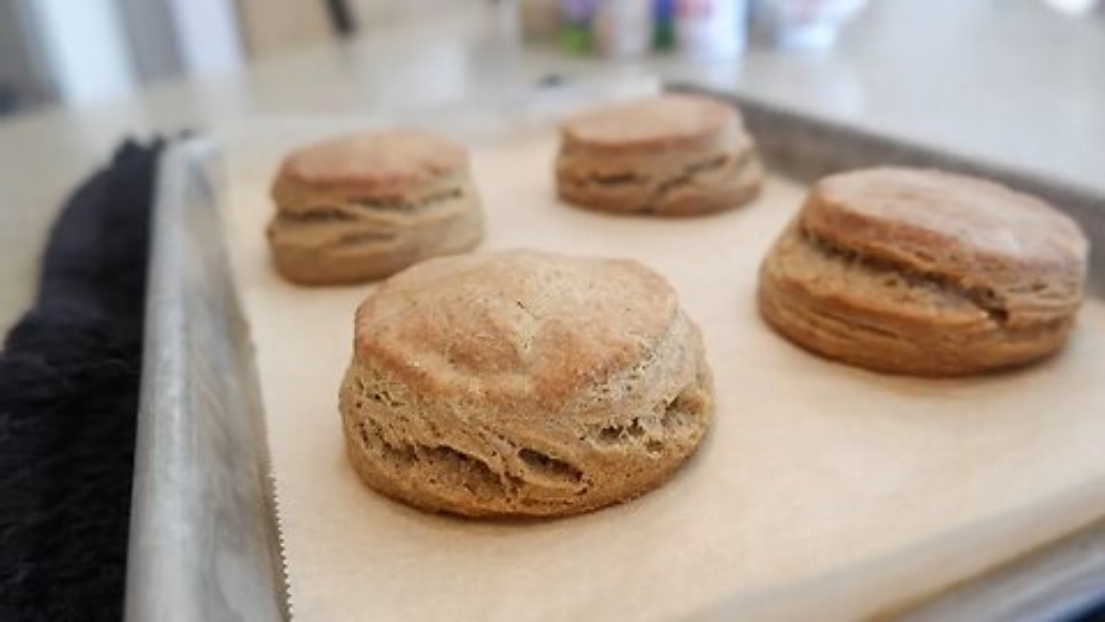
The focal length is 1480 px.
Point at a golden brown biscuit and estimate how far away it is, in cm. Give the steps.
Position in the image: (521, 385)
Endpoints: (341, 395), (705, 376)
Apparent size = √((705 − 341)² + (395 − 376)²) = 364 px
Real size ≈ 6.8 cm
Depth = focal length × real size ÷ apparent size = 1480 × 6.8 ÷ 364 = 27.6 cm
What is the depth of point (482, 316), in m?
0.283
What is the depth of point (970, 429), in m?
0.292
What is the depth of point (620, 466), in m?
0.272
